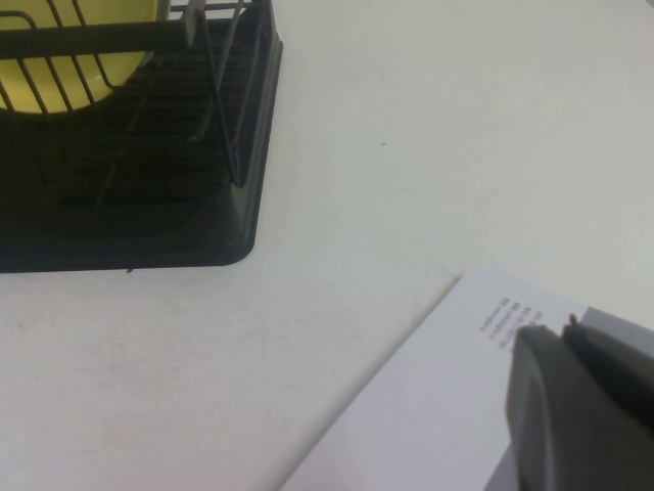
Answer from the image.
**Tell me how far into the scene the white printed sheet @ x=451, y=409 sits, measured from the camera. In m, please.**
Around 0.250m

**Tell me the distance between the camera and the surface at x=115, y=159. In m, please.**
Around 0.374m

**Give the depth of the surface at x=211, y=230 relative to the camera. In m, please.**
Around 0.327m

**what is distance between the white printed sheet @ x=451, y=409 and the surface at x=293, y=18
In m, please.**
Around 0.418m

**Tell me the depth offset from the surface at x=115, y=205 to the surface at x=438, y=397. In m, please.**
Around -0.080m

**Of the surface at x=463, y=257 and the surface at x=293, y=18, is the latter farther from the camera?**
Yes

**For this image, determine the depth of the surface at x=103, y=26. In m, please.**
Around 0.291m

